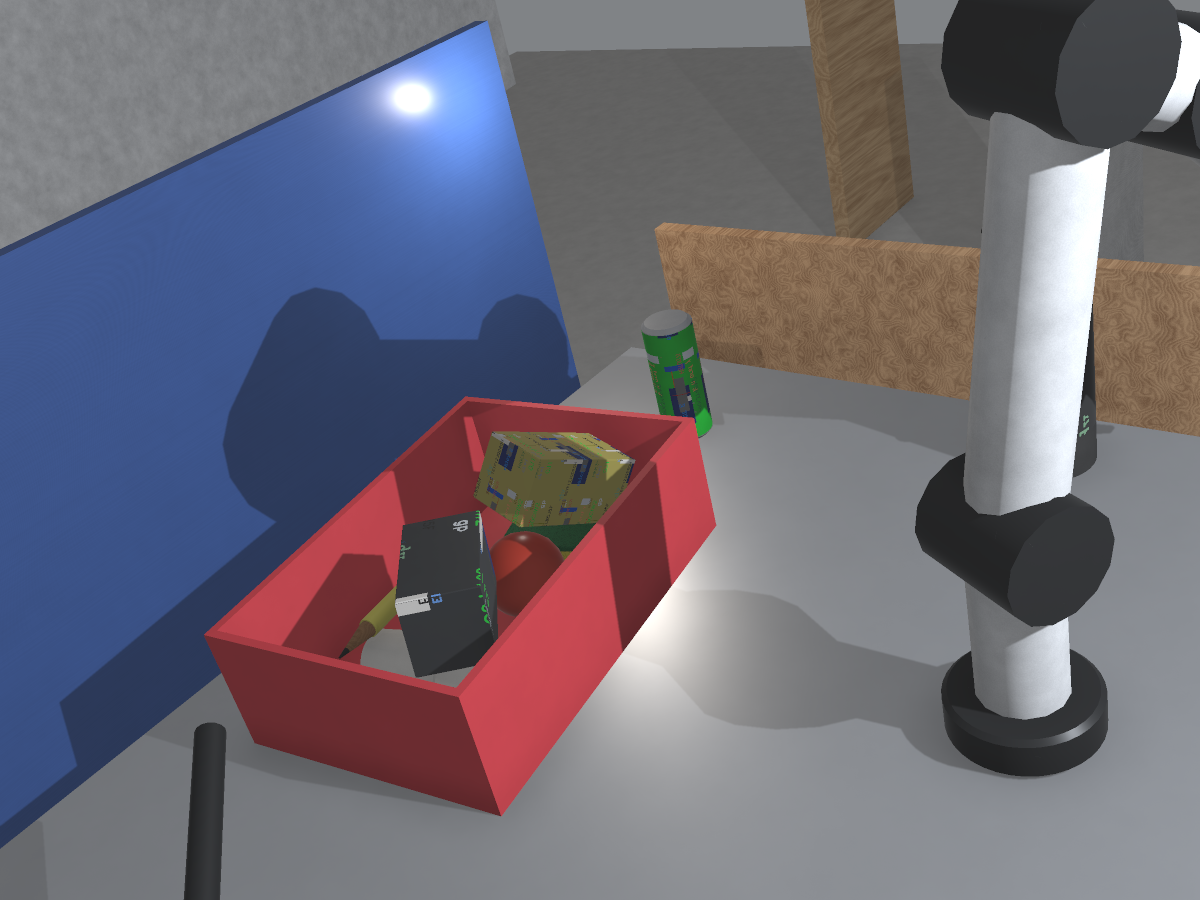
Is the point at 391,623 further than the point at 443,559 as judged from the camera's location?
Yes

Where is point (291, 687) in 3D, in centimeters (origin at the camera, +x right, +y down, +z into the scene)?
(-24.3, 18.7, 104.0)

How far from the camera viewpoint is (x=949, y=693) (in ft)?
3.110

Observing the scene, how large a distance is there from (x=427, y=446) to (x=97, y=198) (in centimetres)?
378.1

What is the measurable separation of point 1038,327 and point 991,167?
0.097m

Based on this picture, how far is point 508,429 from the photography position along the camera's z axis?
4.300ft

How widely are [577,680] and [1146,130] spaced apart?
57.9cm

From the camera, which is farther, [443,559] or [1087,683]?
[443,559]

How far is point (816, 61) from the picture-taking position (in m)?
3.721

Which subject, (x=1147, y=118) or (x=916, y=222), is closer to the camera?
(x=1147, y=118)

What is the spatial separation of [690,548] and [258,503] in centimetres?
46.3

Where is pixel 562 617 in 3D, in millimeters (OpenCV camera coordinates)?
(-29, 131, 1035)

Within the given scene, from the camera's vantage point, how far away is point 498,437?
115.7 centimetres

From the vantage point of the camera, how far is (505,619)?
119.2 cm

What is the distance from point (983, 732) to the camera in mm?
910

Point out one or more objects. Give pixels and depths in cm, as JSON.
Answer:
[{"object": "box", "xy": [446, 593], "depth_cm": 100.1}]

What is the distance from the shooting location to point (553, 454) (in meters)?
1.150

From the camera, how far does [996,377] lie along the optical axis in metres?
0.798
